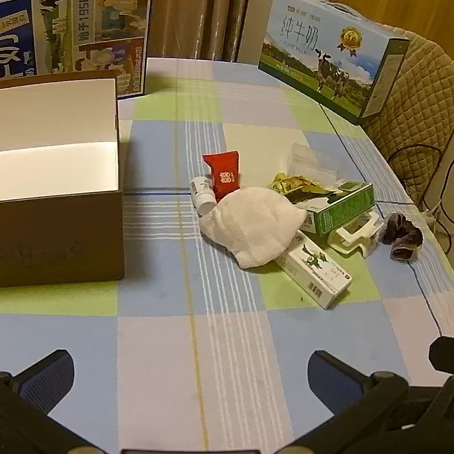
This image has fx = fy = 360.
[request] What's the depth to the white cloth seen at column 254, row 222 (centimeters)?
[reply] 35.4
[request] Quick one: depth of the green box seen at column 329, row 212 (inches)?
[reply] 15.0
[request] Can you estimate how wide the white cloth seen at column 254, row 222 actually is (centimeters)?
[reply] 8.1
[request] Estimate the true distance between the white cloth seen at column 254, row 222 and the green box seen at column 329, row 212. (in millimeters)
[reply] 99
